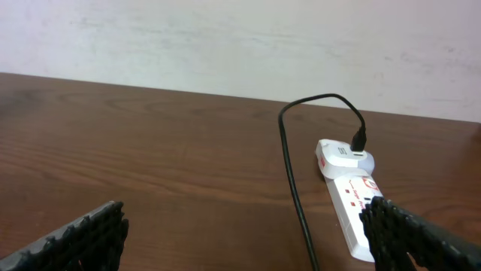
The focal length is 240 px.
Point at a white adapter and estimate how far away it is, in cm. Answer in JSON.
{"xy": [346, 165], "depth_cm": 32.5}
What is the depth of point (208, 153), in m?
0.41
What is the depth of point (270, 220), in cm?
29.8
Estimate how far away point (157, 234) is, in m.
0.27
